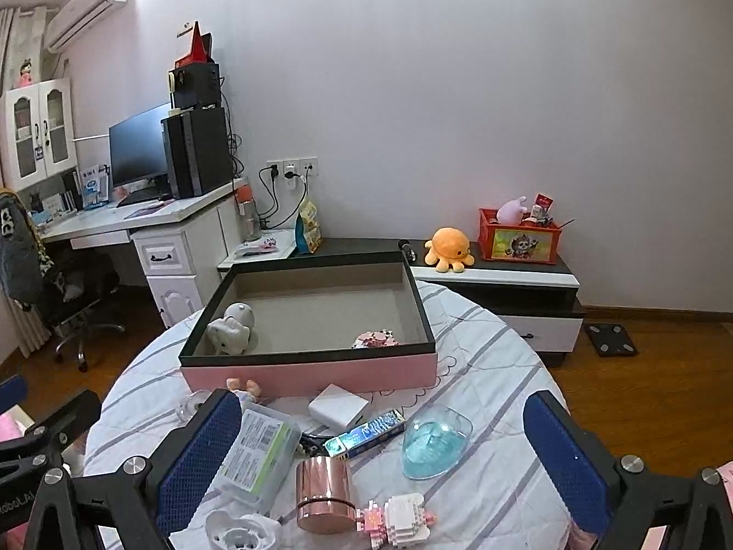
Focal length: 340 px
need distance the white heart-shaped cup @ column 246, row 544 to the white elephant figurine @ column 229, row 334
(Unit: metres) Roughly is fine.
Approximately 0.25 m.
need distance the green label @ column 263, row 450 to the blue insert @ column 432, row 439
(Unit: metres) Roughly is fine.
Approximately 0.15 m.
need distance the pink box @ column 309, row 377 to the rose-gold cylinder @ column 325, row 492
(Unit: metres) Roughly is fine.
Approximately 0.14 m.
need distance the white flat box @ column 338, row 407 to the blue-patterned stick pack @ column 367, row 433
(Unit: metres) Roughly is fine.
Approximately 0.04 m.
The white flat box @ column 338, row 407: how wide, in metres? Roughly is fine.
Approximately 0.04 m.
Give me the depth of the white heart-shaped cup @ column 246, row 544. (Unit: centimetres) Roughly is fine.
Approximately 18 cm.
